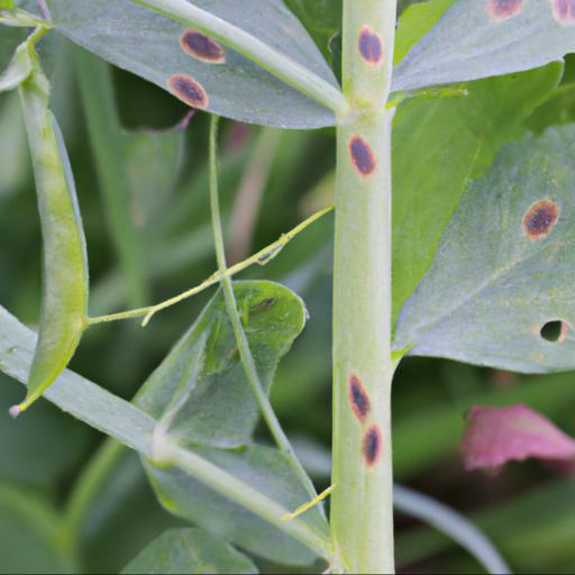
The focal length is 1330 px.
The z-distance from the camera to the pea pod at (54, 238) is 15 cm.
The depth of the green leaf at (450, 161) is 18 cm.
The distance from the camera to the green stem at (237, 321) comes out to 16 cm.
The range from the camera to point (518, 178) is 18 cm.
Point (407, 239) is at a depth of 17 cm.
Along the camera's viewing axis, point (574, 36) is 16 cm out.
